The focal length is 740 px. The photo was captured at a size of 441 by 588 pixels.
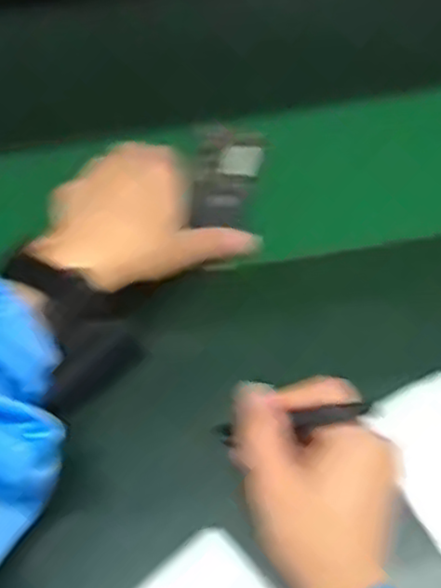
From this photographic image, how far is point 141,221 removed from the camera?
442 millimetres

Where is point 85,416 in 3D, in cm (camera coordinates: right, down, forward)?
(-8.0, 7.2, 43.7)

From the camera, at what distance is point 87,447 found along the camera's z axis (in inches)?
16.90

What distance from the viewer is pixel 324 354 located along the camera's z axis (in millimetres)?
462

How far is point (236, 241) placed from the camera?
0.491 meters

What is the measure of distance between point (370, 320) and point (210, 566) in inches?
7.04

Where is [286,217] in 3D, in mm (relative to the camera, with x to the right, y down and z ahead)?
(48, -54, 537)

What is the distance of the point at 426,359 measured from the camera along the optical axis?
0.451 m

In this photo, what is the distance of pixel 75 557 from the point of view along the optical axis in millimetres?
402

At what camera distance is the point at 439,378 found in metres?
0.435

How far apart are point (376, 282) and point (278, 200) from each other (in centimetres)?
11.0

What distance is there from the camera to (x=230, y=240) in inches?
19.23

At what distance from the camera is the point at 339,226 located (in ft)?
1.751

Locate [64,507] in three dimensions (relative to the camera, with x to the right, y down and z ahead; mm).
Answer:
(-87, 120, 413)
